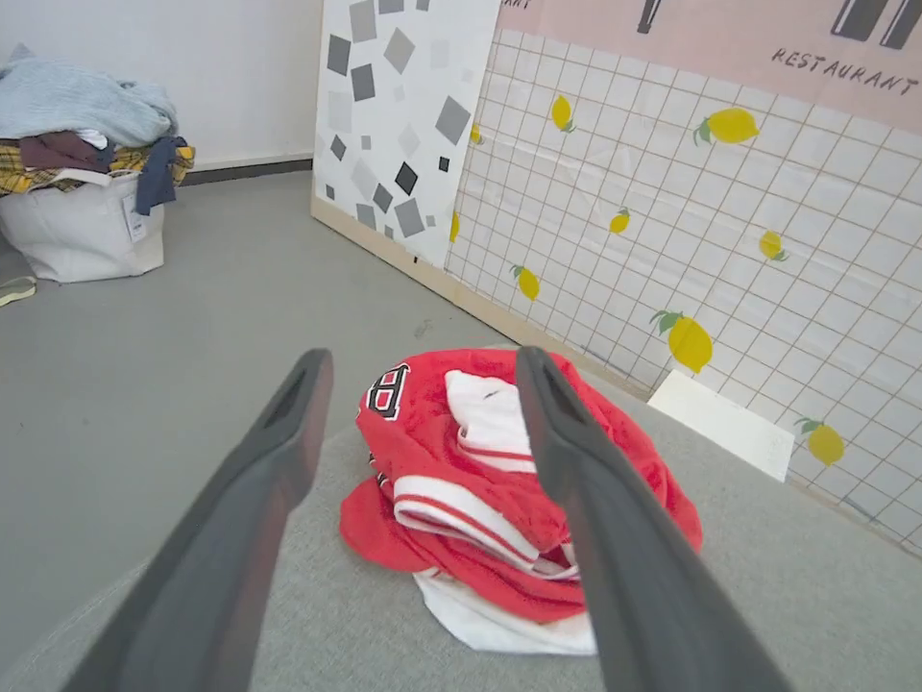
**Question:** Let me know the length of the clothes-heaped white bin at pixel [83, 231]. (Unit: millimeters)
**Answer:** 331 millimeters.

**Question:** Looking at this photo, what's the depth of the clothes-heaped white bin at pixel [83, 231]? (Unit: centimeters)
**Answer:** 101.6 centimeters.

